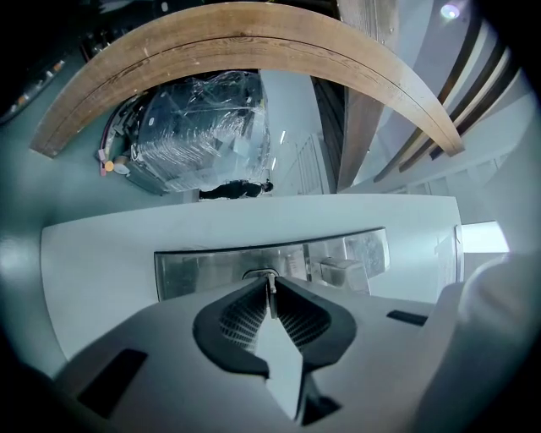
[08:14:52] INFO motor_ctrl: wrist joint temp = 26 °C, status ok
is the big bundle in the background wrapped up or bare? wrapped in clear plastic
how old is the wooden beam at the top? can't tell from the photo
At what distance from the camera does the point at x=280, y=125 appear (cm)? 235.5 centimeters
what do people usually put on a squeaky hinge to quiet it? a bit of oil or lubricant
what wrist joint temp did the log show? 26 °C
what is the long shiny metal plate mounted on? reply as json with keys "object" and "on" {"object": "metal plate", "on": "white panel"}
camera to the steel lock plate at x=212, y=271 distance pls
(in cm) 13.3 centimeters
